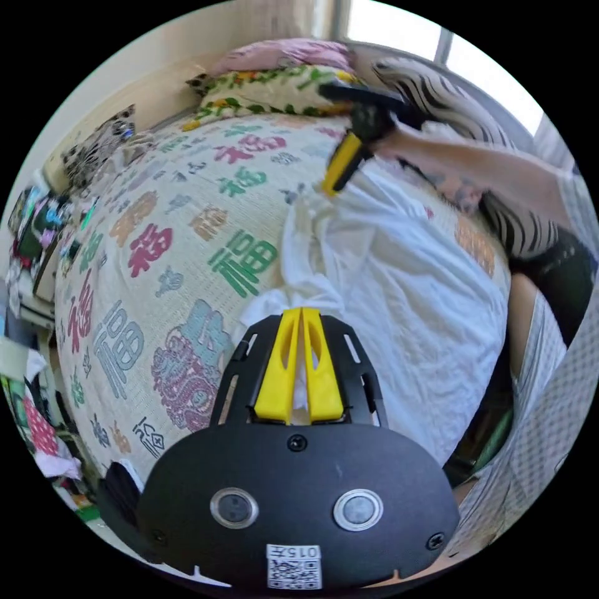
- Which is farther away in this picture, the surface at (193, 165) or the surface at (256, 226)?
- the surface at (193, 165)
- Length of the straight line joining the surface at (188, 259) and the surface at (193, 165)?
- 368 mm
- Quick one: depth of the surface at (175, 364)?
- 211 mm
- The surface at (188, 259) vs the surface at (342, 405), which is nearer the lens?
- the surface at (342, 405)
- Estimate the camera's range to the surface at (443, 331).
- 244 mm
